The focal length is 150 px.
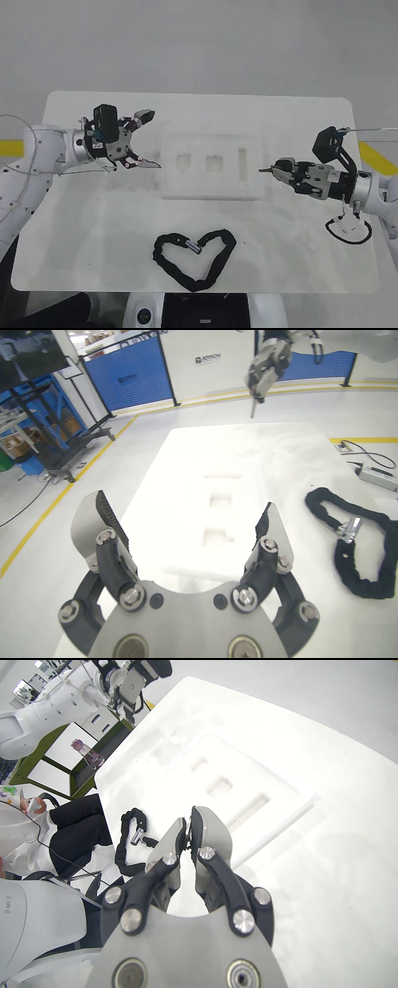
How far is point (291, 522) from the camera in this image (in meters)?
0.306

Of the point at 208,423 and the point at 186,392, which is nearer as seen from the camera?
the point at 208,423

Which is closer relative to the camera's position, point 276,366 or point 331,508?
point 276,366

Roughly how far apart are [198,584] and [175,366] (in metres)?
3.257

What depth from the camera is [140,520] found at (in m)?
0.369

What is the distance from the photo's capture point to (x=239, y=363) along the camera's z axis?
7.528 feet

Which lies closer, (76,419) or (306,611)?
(306,611)

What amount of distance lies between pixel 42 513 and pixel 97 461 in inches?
34.92

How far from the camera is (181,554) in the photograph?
267mm

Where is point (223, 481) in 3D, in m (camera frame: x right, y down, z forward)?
(0.082, -0.037, 0.369)

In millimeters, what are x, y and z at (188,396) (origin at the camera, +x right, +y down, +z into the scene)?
(-42, -1925, 2803)

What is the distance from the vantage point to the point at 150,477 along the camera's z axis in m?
0.477

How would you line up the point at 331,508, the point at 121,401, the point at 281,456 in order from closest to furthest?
the point at 331,508
the point at 281,456
the point at 121,401

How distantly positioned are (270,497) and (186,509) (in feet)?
0.675

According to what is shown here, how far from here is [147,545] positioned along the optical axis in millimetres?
319

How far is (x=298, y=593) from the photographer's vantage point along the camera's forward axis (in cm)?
6.7

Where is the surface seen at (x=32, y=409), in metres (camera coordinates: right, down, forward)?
(-1.947, -1.070, 1.634)

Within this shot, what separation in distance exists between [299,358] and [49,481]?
406.1cm

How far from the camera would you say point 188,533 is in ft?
0.950

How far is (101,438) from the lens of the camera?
2523 millimetres

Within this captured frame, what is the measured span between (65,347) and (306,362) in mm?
3897

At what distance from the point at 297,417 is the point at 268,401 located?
28.05 inches

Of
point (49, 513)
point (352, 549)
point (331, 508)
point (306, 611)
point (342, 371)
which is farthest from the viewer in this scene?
point (342, 371)
